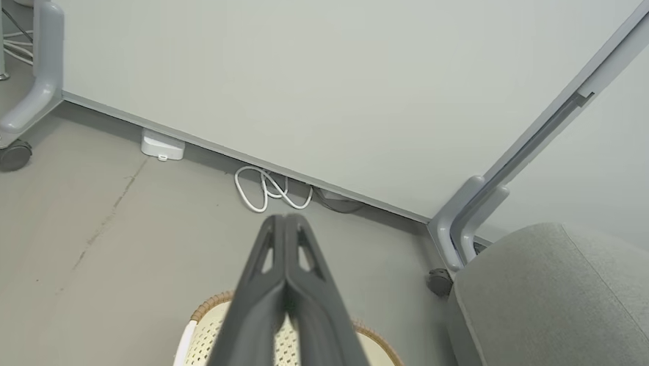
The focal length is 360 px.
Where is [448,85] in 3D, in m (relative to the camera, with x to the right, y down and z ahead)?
(0.246, -0.193, 0.743)

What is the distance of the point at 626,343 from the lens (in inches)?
17.39

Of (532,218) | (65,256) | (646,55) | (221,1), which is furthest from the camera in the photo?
(532,218)

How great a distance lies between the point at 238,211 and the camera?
2.532 feet

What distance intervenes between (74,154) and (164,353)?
1.468 feet

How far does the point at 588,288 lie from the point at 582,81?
45.6 cm

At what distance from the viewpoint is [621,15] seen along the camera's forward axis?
68.3cm

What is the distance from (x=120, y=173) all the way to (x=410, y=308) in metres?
0.680

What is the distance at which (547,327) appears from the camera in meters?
0.520

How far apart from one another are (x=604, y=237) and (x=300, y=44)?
24.40 inches

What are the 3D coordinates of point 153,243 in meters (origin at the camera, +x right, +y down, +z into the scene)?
(-0.304, 0.108, 0.610)

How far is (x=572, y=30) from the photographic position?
0.693 meters

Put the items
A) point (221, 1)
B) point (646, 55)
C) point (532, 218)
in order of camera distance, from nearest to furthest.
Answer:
point (221, 1) < point (646, 55) < point (532, 218)

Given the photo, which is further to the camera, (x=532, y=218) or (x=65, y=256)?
(x=532, y=218)

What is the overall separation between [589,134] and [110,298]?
1008 mm

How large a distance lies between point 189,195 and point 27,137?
13.08 inches

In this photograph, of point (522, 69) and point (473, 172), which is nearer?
point (522, 69)

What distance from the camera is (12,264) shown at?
1.545 ft

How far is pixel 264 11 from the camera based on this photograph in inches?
24.96

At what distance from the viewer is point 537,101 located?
778mm

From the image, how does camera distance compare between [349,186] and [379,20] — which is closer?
[379,20]

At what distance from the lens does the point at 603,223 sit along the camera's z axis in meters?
1.007

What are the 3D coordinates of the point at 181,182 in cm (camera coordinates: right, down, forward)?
(-30.9, -0.1, 75.9)
